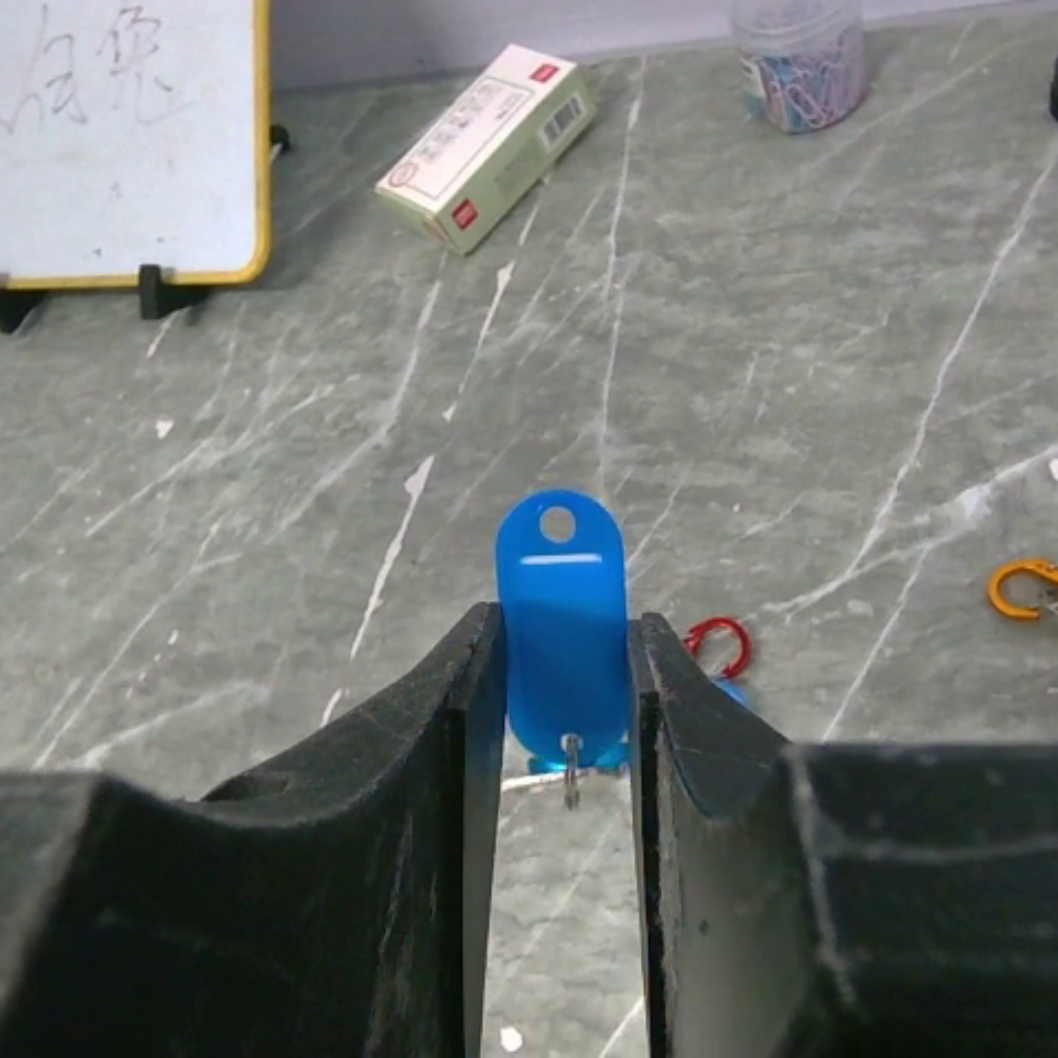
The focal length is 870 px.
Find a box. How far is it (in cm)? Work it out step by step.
Location: (527, 109)
Edge pixels: (417, 225), (569, 62)
Span in pixels = sqrt((569 - 417)**2 + (225 - 62)**2) = 223 px
Real span ~ 11.6 cm
Depth = focal length * real span / span in pixels = 870 * 11.6 / 223 = 45.3 cm
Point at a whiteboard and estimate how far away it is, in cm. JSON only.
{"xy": [91, 131], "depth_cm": 50.5}
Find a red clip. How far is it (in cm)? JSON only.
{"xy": [708, 627], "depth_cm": 31.2}
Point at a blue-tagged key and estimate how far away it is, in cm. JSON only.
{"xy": [560, 578], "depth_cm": 14.8}
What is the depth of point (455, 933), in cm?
9.4
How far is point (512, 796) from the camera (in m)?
0.312
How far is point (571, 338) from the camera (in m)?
0.407
